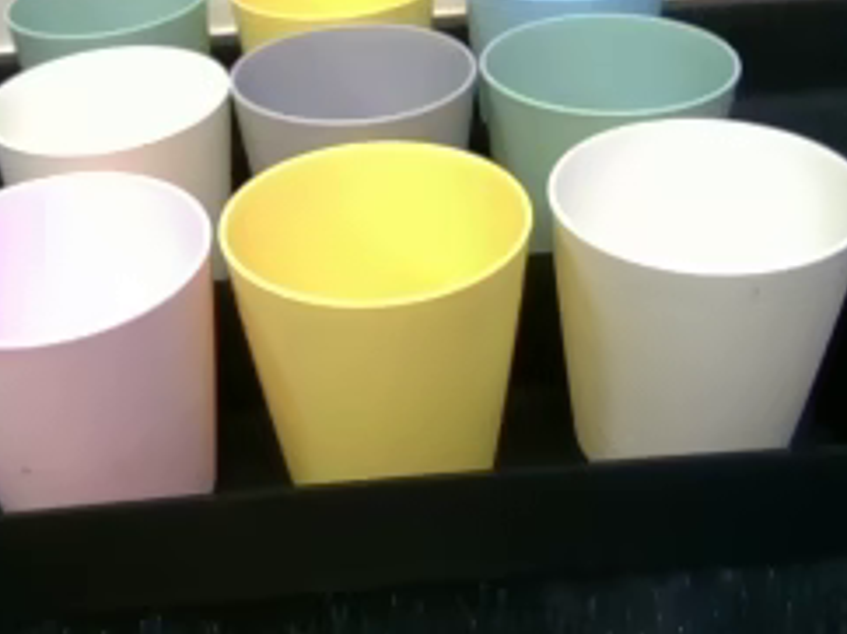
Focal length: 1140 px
In a horizontally flipped copy of this photo, is the pink cup seen at (54, 281) to the right or left of the yellow cup seen at (379, 229)? Return JSON. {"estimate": "right"}
Suppose you stand behind the camera facing the same way. Which shoulder, left or right, is the pink cup seen at (54, 281) farther from? Return JSON. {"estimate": "right"}
Moving the black tray seen at (558, 513) the least distance sideways to touch a side border, which border, left or right, would it touch? Return JSON. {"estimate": "right"}
From the viewpoint of someone looking back toward the camera, is the black tray seen at (558, 513) on their right or left? Return JSON. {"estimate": "left"}
